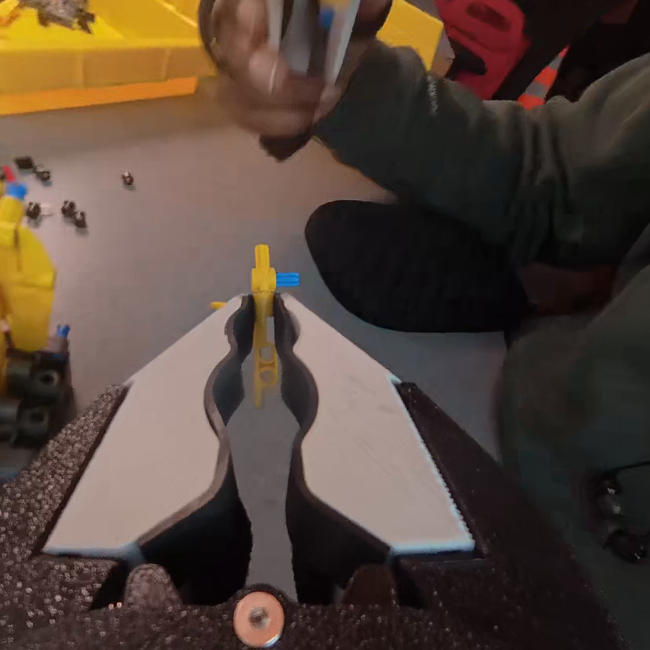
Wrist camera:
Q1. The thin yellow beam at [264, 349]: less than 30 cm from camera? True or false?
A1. True

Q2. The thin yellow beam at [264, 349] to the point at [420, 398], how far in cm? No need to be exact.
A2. 7 cm

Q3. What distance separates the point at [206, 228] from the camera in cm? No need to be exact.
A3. 29 cm

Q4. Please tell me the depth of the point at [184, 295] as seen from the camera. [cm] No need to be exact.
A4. 25 cm

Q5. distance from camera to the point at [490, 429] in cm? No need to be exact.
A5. 28 cm

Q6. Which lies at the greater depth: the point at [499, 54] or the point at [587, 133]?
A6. The point at [499, 54]

